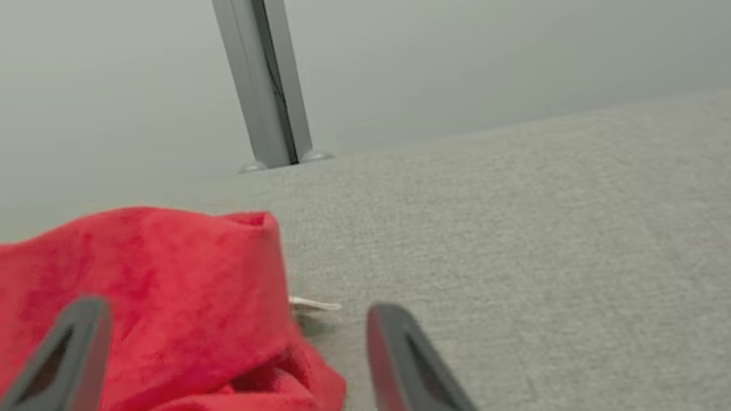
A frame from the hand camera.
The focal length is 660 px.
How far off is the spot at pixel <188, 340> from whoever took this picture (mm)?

about 166 mm

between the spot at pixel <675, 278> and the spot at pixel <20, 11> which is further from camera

the spot at pixel <20, 11>

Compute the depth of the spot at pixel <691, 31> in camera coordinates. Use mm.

about 648 mm

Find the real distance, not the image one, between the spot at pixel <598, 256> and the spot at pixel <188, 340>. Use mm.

about 164 mm

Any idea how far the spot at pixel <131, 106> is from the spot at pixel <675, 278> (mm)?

about 563 mm

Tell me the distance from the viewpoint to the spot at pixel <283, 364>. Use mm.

about 186 mm

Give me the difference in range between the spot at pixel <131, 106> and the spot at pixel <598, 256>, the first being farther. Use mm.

about 406 mm

